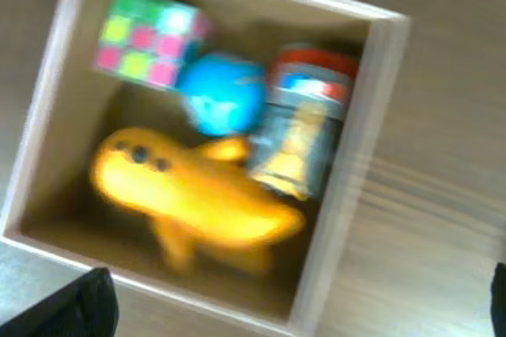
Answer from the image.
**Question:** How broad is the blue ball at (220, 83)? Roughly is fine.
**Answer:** 5 cm

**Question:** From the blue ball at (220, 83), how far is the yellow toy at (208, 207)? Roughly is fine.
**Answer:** 8 cm

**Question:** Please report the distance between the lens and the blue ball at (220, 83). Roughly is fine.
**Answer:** 29 cm

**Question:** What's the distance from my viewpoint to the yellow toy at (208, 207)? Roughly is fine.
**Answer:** 28 cm

